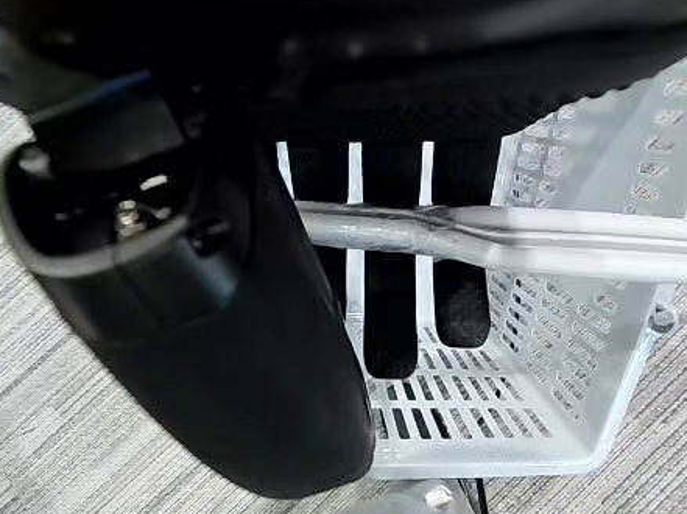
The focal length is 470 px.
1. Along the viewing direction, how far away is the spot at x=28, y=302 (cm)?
Roughly 79.4 centimeters.
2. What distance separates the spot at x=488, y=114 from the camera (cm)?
Roughly 6.6 centimeters from the viewpoint.
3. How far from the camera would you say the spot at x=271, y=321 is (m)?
The depth is 0.056 meters.
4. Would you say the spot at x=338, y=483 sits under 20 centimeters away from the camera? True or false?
True.
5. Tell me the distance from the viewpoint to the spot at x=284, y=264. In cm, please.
It's about 5.6 centimeters away.
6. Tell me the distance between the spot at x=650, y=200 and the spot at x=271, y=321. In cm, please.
The distance is about 25.5 centimeters.
